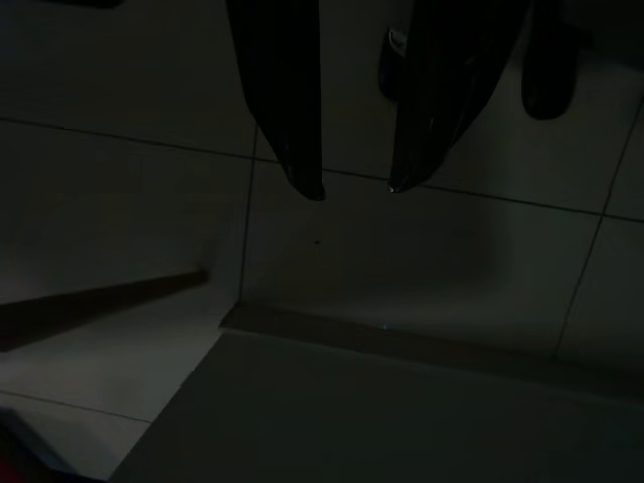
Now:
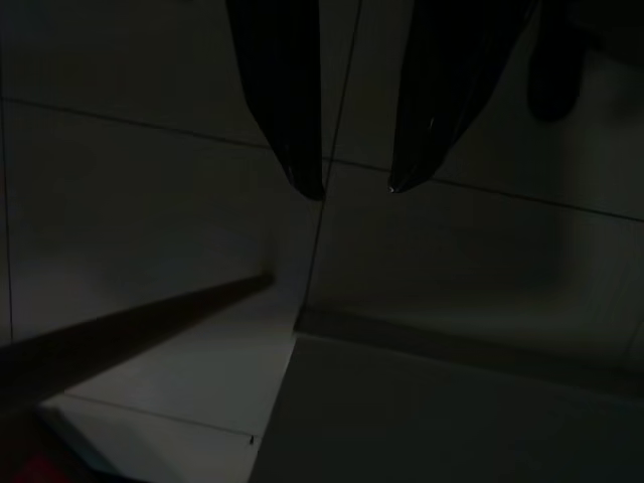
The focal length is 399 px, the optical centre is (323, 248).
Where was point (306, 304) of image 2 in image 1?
[242, 300]
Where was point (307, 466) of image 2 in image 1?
[186, 447]
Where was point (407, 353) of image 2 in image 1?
[334, 346]
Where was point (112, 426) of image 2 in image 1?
[66, 426]
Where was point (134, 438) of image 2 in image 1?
[87, 438]
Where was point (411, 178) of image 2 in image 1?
on the gripper
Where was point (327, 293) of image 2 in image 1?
[262, 288]
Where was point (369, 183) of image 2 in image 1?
hidden
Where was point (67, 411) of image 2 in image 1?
[23, 412]
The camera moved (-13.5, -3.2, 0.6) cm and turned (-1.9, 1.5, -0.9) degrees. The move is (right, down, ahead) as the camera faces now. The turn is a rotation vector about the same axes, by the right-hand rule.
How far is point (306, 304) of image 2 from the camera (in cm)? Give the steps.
Same point in image 1: (242, 300)
Lens distortion: small
Without the rotation = (242, 300) rotated by (1.9, -1.5, 0.9) degrees = (231, 285)
Disparity in x = 231 − 306 = -75 px
Pixels from centre = 231 − 323 = -92 px
Depth = (focal length × move right − pixels from centre × move ahead) ÷ disparity = (399 × (-13.5) − (-92) × 0.6) ÷ (-75) = (-5386.5 − (-55.2)) ÷ (-75) = -5331.3 ÷ (-75) = 71.1 cm
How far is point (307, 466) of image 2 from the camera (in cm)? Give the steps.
Same point in image 1: (186, 447)
Lens distortion: small
Without the rotation = (186, 447) rotated by (1.9, -1.5, 0.9) degrees = (173, 430)
Disparity in x = 173 − 307 = -134 px
Pixels from centre = 173 − 323 = -150 px
Depth = (focal length × move right − pixels from centre × move ahead) ÷ disparity = (399 × (-13.5) − (-150) × 0.6) ÷ (-134) = (-5386.5 − (-90)) ÷ (-134) = -5296.5 ÷ (-134) = 39.5 cm
